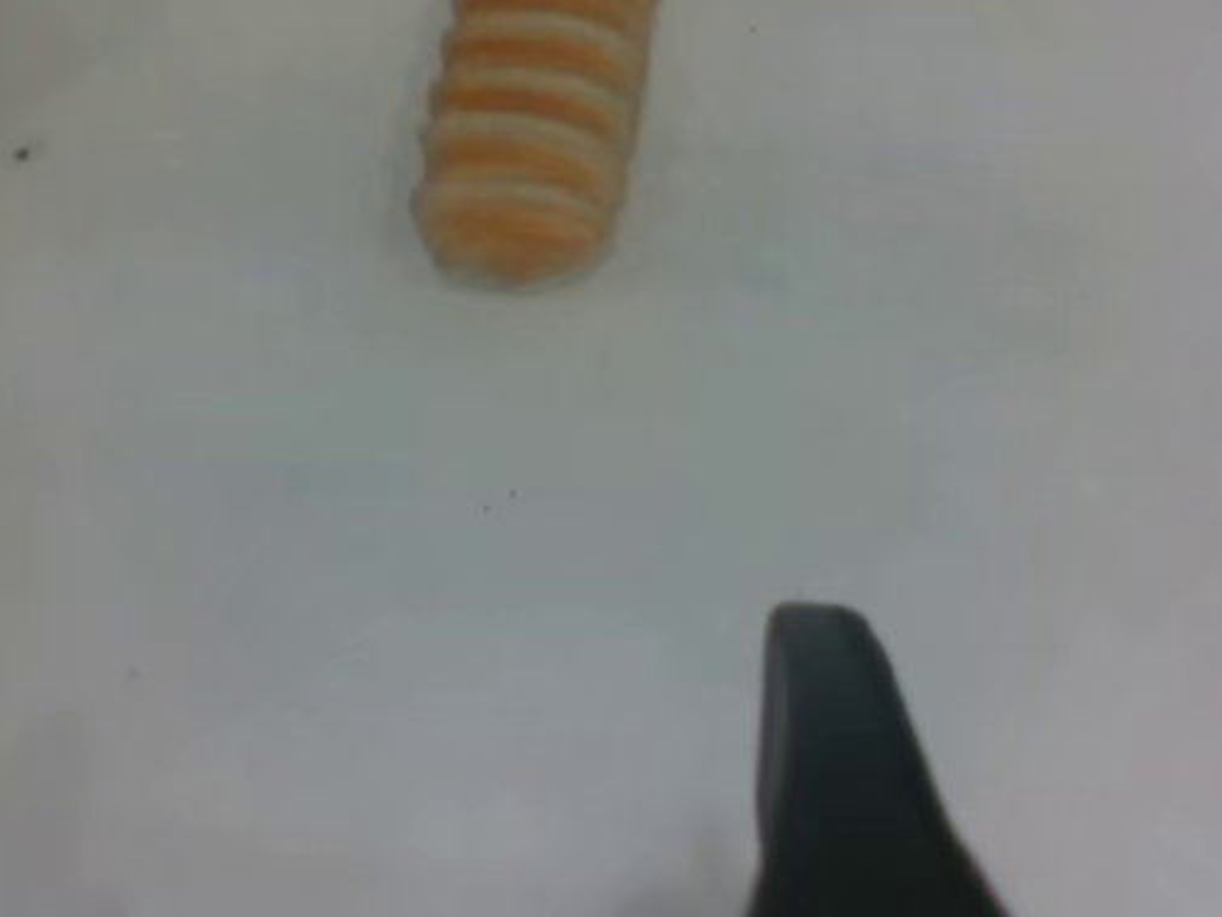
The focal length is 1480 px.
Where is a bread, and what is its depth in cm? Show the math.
Position in the image: (536, 99)
Edge pixels: (442, 49), (644, 84)
Span in pixels = √((644 - 442)² + (84 - 49)²) = 205 px
Real span ≈ 6.3 cm
Depth = focal length · real span / span in pixels = 1480 · 6.3 / 205 = 45.5 cm
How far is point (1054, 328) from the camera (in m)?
0.457
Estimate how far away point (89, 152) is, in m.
0.486
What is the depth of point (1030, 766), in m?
0.412
